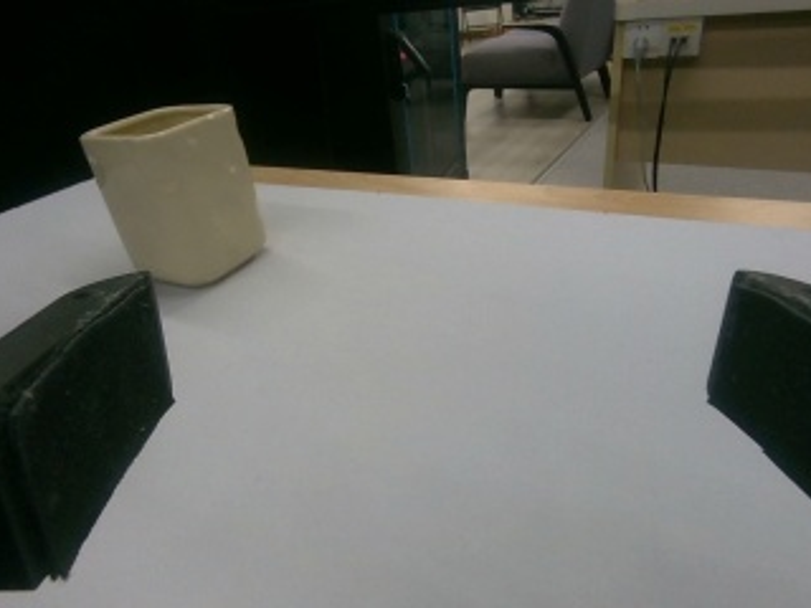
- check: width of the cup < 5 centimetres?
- Nope.
